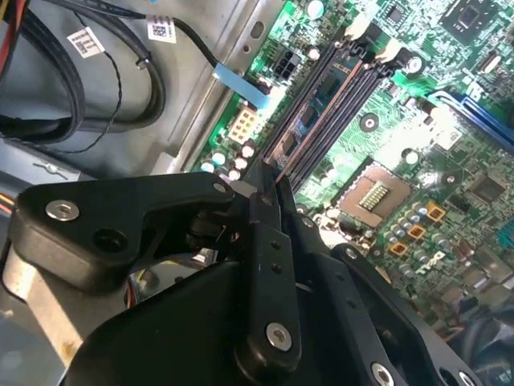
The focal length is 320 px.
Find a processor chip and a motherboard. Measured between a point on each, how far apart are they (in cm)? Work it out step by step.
Processor chip: at (370, 199), depth ≈ 22.1 cm
Motherboard: at (386, 125), depth ≈ 19.6 cm
Difference across the image ≈ 4.6 cm
Depth difference = 22.1 − 19.6 = 2.5 cm
Distance = √(difference across the image² + depth difference²) = √(4.6² + 2.5²) = 5.2 cm
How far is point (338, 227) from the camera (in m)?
0.23
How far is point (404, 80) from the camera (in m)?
0.18
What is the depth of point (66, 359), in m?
0.06
